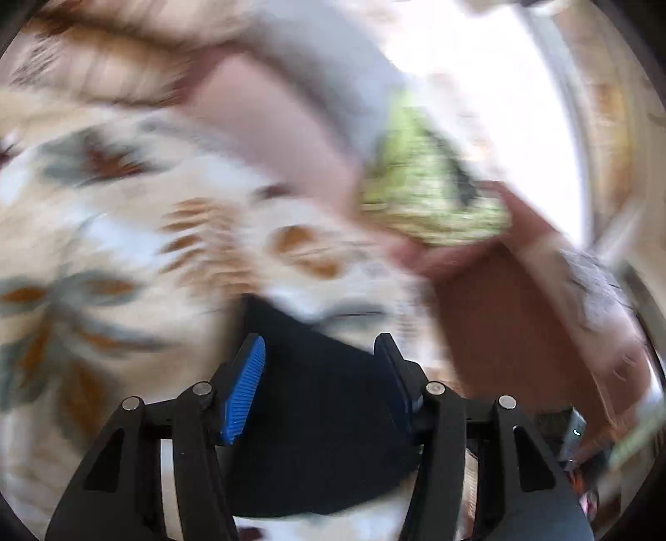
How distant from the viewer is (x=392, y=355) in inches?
3.84

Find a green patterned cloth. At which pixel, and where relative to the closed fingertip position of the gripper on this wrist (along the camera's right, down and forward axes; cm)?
(425, 196), offset (24.5, -21.1, 41.1)

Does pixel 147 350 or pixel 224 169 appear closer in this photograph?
pixel 147 350

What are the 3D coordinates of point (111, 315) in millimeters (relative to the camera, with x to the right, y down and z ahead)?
(-144, 30, 132)

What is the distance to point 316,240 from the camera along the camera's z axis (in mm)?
465

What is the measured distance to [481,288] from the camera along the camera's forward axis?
69.9cm

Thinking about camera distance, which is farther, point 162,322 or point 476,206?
point 476,206

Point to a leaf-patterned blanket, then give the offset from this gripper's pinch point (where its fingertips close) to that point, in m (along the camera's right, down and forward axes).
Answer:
(125,217), offset (-0.170, -0.083, 0.043)

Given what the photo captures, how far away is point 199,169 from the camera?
31.7 cm

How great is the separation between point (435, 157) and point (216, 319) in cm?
62.6

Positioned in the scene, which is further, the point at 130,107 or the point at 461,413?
the point at 130,107

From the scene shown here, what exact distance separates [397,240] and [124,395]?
2.267 ft

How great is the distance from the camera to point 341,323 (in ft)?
1.169

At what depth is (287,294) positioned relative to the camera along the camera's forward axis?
30.7 centimetres

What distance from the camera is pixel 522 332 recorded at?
0.525 m

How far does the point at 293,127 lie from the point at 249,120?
97 millimetres

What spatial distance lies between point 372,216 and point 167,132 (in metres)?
0.477

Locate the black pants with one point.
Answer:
(325,400)

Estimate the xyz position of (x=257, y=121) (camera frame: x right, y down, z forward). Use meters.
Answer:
(-0.133, -0.322, 0.469)

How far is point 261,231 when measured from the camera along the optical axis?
1.133 feet
